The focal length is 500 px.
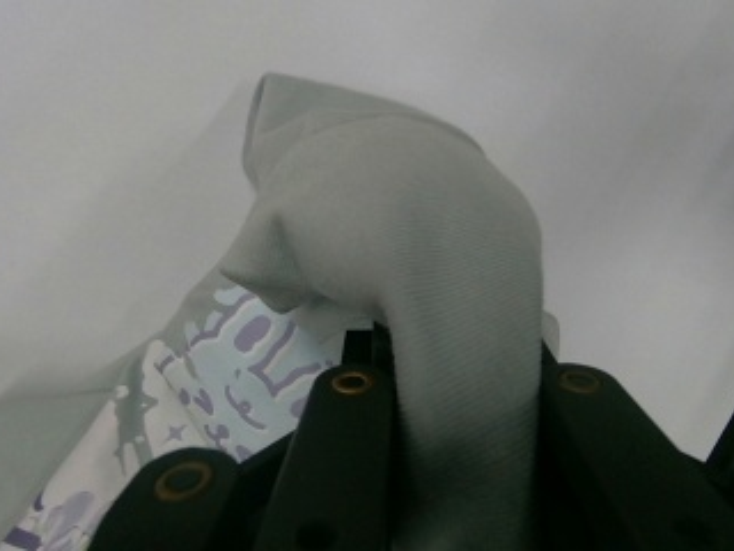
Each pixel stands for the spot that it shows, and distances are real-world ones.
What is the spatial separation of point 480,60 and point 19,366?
0.27 meters

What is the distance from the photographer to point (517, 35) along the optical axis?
259 mm

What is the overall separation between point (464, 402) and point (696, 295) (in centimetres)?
23.5

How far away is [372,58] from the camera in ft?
0.84

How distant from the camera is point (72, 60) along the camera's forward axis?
248mm

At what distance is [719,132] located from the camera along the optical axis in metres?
0.26

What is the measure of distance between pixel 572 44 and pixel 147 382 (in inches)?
10.65

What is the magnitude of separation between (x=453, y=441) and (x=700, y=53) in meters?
0.29

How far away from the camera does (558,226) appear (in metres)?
0.25

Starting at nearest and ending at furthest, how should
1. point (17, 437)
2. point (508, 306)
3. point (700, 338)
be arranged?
point (508, 306)
point (17, 437)
point (700, 338)

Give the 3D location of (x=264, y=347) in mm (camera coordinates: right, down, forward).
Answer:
(-45, 32, 222)

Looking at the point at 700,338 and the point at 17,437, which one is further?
the point at 700,338

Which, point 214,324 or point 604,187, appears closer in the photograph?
point 214,324

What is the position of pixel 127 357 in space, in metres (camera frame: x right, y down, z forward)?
(-0.112, 0.038, 0.236)

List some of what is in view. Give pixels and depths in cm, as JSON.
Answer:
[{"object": "grey garment", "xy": [436, 265], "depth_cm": 7.9}]

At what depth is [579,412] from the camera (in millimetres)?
68

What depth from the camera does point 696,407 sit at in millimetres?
243

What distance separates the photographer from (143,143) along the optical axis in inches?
9.68
